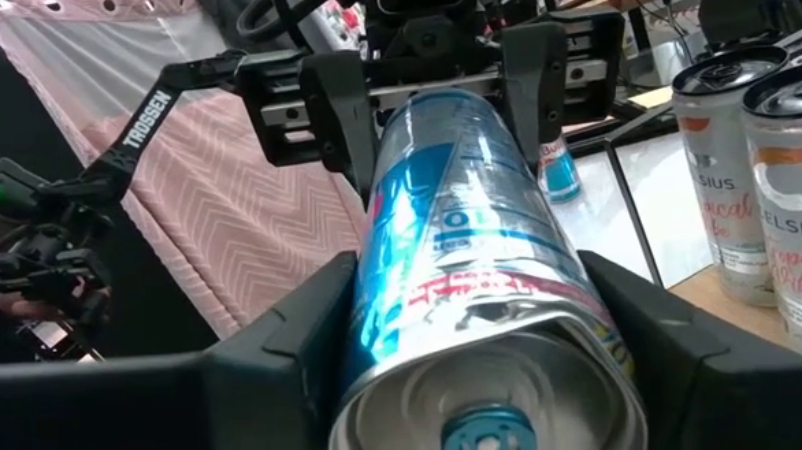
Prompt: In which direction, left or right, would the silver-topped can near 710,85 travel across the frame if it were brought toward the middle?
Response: left

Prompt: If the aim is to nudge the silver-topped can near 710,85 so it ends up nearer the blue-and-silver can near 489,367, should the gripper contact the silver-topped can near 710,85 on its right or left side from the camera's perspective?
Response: right

